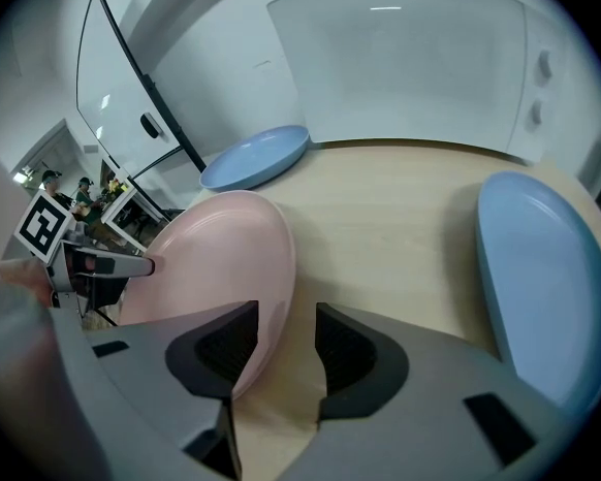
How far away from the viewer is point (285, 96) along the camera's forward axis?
18.93 inches

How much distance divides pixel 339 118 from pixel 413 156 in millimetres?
128

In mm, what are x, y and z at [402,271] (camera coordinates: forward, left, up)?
(115, -82, -26)

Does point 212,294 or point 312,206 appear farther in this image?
point 312,206

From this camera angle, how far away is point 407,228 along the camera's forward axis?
0.437ft

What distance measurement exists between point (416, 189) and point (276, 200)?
0.18 metres

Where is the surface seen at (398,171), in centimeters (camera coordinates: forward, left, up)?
(17.8, -13.1, 8.9)

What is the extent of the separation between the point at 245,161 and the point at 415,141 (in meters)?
0.35

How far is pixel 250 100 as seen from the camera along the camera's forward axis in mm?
522

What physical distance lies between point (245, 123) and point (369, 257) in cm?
84.0

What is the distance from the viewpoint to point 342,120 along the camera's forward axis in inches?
7.93

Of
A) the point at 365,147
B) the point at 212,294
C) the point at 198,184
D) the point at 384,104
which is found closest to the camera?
the point at 212,294

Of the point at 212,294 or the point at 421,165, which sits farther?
the point at 421,165

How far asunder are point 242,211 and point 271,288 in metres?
0.09

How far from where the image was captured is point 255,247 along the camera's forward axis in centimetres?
14.7

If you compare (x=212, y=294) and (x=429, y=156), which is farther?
(x=429, y=156)

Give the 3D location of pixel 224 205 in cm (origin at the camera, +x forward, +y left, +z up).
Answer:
(17.5, 9.3, 4.2)

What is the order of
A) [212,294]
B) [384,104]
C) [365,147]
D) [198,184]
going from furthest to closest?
[198,184] > [365,147] > [384,104] > [212,294]

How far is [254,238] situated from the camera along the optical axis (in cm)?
15.1

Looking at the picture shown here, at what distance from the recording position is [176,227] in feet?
0.57

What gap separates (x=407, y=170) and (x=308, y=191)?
0.14m

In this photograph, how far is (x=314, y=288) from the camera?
130mm

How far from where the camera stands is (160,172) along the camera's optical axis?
3.965 ft
